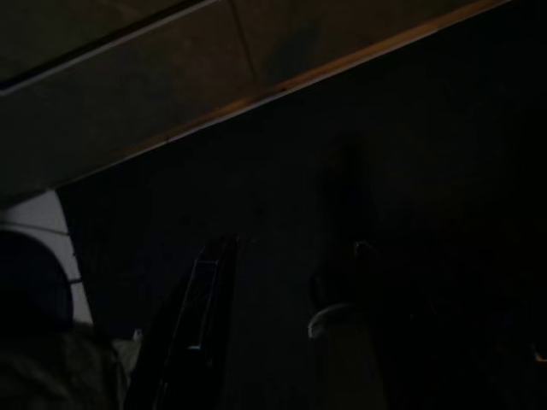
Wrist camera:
**Question:** Depth to point (x=293, y=152), please. Report lengths in cm.
**Answer:** Roughly 68.8 centimeters from the viewpoint.

**Question:** Q: distance between point (x=36, y=360) and point (x=293, y=152), in cm?
**Answer:** My estimate is 56.8 centimeters.

**Question:** am i right that point (x=301, y=52) is further from camera than point (x=86, y=169)
**Answer:** no

